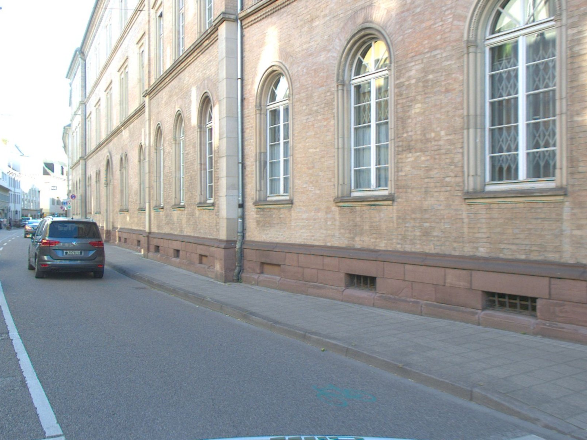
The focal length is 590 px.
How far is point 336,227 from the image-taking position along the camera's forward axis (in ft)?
36.2

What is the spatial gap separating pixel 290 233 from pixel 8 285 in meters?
7.05

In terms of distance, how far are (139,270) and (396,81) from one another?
10625 mm

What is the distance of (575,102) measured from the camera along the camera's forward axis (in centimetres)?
715

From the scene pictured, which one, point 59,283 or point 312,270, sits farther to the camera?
point 59,283

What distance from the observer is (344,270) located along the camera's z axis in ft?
35.3

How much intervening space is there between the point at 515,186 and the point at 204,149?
32.5ft

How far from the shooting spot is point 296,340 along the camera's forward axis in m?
8.03

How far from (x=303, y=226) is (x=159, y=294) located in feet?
12.5

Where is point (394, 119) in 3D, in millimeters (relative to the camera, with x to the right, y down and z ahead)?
(1644, -1560, 9670)

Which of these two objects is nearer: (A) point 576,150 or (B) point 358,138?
(A) point 576,150

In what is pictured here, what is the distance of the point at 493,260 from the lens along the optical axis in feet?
26.6

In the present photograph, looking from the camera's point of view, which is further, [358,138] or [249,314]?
[358,138]

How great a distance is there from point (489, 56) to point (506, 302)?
3.31 metres

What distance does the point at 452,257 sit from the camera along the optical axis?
28.8 feet

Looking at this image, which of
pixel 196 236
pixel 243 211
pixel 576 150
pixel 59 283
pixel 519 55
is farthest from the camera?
pixel 196 236

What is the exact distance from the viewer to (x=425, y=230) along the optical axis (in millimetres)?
9201

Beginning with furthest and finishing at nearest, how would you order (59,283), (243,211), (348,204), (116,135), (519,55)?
(116,135) > (59,283) > (243,211) > (348,204) > (519,55)

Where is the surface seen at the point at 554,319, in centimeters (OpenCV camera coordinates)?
(331, 120, 757)

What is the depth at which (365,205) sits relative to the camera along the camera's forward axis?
34.0 feet

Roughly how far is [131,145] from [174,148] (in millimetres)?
10065

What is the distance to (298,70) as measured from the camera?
12.0 m

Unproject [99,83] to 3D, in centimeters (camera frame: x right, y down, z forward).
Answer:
(-1260, -850, 3836)
